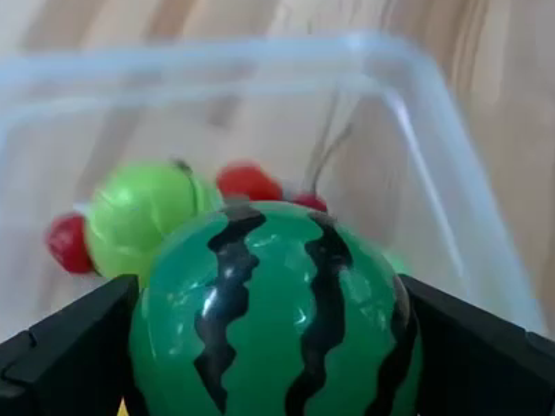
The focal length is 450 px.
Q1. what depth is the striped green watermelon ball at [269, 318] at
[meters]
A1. Around 0.069 metres

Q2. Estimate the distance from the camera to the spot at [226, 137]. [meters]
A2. Around 0.220 metres

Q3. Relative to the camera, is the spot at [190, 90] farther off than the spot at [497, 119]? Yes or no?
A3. No

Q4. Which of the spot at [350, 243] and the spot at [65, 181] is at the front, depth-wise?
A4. The spot at [350, 243]

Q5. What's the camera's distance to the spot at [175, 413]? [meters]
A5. Around 0.070 metres

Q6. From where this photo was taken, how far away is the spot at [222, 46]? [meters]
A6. Around 0.240 metres

